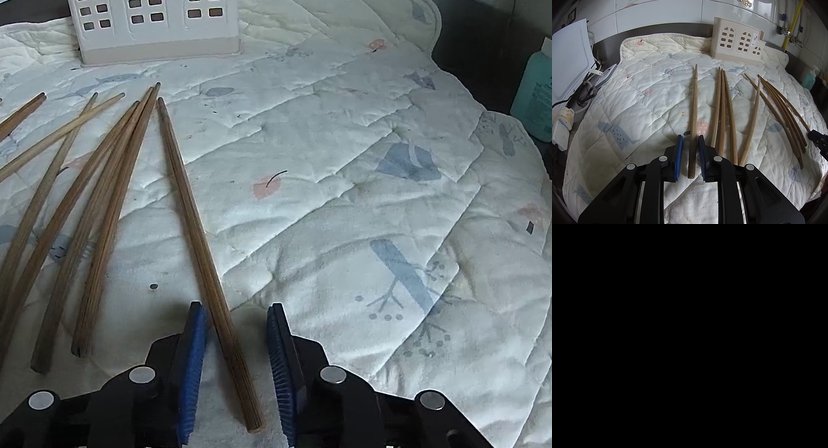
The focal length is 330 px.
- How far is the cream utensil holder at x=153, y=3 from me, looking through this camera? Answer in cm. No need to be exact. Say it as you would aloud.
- Twenty-seven centimetres.
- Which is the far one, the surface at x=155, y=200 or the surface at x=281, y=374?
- The surface at x=155, y=200.
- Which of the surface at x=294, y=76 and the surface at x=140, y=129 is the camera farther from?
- The surface at x=294, y=76.
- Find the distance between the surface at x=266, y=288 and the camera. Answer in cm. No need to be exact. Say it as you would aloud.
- Fourteen centimetres.
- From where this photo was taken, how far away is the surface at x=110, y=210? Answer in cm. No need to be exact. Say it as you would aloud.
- Fifteen centimetres.
